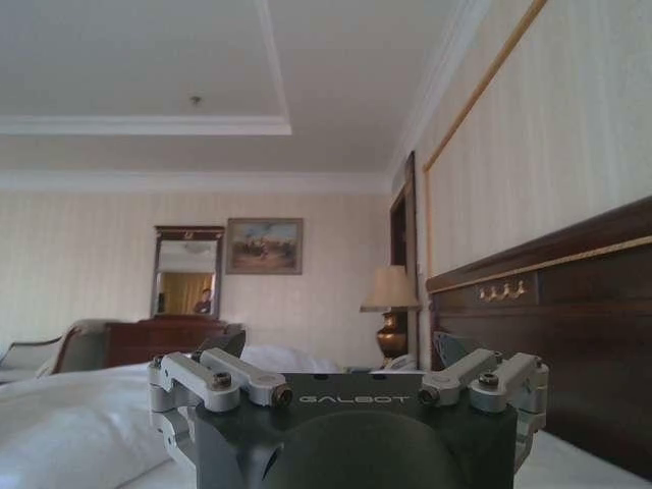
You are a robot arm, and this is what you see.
Question: How far apart are the dark headboard near (571, 337) and pixel (332, 290) in real space, point to point?
a. 5.28 meters
b. 1.77 meters
c. 3.06 meters
d. 1.03 meters
Answer: c

Question: What's farther from the viewpoint: the dark headboard near (571, 337) or pixel (275, 325)?
a. pixel (275, 325)
b. the dark headboard near (571, 337)
Answer: a

Question: distance from camera to pixel (332, 290)?
a. 6.88 meters
b. 4.01 meters
c. 11.82 meters
d. 20.29 meters
Answer: b

